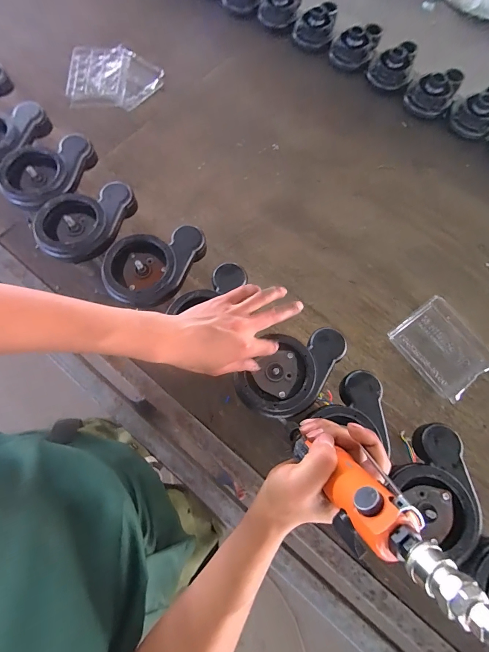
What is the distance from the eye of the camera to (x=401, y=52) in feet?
2.729

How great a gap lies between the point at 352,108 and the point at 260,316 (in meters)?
0.810

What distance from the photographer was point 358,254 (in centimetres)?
71.1

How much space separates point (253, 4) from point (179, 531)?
1390mm

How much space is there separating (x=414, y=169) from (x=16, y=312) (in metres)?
0.898

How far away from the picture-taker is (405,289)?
69.8cm

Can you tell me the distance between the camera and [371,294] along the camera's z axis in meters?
0.680

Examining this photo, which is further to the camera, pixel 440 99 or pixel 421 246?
pixel 440 99

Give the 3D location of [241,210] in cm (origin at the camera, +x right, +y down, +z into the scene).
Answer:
(-0.4, -27.0, 74.9)

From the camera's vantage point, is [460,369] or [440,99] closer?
[460,369]

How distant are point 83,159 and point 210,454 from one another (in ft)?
1.927

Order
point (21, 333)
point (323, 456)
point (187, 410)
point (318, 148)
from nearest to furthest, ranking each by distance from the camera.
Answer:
point (323, 456)
point (21, 333)
point (187, 410)
point (318, 148)

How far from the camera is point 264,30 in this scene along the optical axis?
981 mm

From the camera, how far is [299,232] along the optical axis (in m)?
0.728

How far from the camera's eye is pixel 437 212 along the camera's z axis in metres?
0.760

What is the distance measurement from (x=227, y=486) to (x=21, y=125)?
0.758 metres

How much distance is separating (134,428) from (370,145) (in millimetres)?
878

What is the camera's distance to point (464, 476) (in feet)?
1.267

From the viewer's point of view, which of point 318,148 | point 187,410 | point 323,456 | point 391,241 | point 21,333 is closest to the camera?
point 323,456

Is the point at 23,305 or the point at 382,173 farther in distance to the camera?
the point at 382,173

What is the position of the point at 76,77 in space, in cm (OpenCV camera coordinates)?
(-43.8, -64.9, 86.0)

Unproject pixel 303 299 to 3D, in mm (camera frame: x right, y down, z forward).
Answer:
(132, -57, 682)

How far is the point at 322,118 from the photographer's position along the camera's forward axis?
83.8cm
